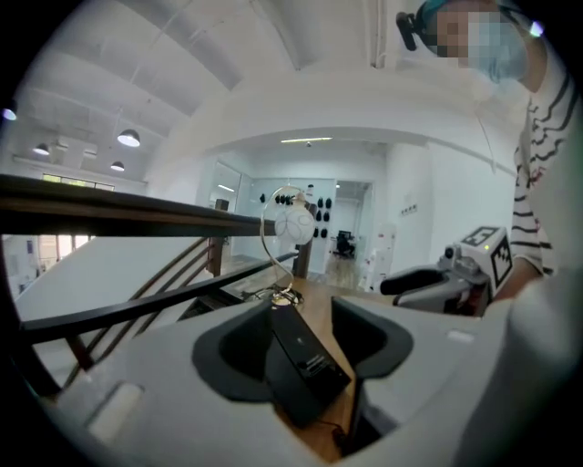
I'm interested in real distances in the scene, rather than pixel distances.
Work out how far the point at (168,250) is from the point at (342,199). 5.07 meters
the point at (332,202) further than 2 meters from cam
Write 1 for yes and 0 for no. 1
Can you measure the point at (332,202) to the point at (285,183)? 1.42 meters
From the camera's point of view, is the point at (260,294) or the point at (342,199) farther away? The point at (342,199)
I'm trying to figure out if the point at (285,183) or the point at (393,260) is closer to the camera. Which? The point at (393,260)
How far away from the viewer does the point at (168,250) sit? 1.32 meters
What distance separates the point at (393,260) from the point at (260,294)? 2.37 meters
